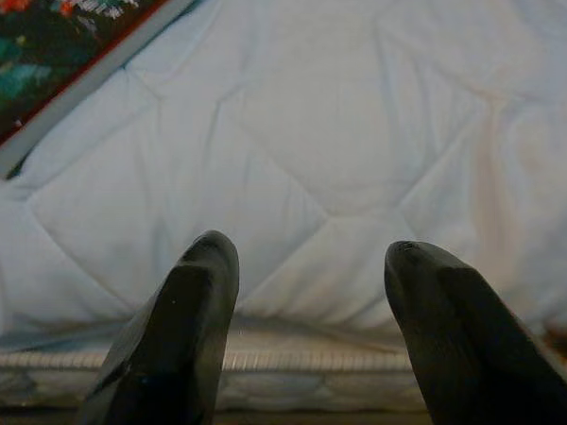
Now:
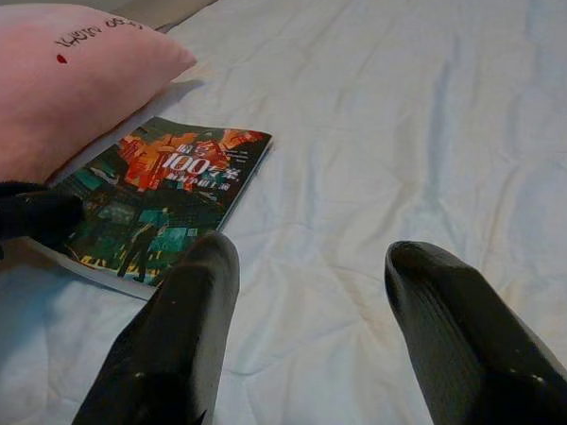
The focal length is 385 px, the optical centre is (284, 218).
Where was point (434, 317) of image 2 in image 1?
on the gripper
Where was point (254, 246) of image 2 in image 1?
out of view
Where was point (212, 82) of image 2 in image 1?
out of view
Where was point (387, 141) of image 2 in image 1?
out of view
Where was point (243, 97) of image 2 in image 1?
out of view
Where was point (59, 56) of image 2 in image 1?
out of view
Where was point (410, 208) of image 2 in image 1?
out of view
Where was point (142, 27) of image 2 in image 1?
out of view
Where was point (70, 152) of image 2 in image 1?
out of view
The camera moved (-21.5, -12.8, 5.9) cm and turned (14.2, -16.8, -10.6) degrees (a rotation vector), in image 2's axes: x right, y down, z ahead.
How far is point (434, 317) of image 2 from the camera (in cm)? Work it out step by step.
Same point in image 1: it moves with the camera, so can't triangulate
Depth ≈ 7.3 cm
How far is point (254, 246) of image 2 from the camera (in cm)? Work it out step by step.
Same point in image 1: out of view, so can't triangulate
Depth ≈ 30.7 cm
